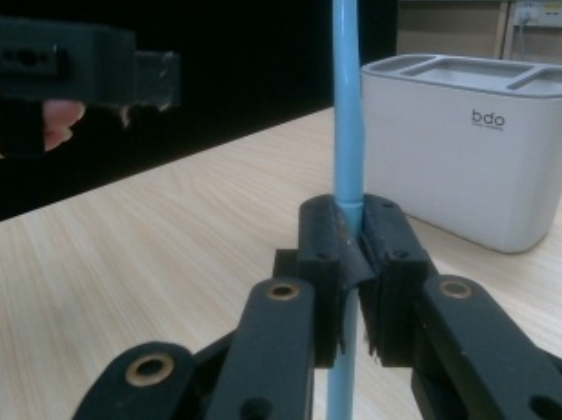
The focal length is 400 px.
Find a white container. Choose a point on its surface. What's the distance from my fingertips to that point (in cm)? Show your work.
Where the fingertips would meet: at (341, 224), depth ≈ 11.2 cm
White container: at (475, 120), depth ≈ 24.1 cm
Ahead = object depth − fingertip depth = 24.1 − 11.2 = 12.9 cm
Right of the fingertips ≈ 9.2 cm
Down from the fingertips ≈ -5.6 cm
Straight-line distance = √(ahead² + right² + down²) = √(12.9² + 9.2² + (-5.6)²) = 16.8 cm
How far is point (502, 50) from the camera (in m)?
1.515
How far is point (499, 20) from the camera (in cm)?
148.1
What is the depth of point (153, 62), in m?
0.174
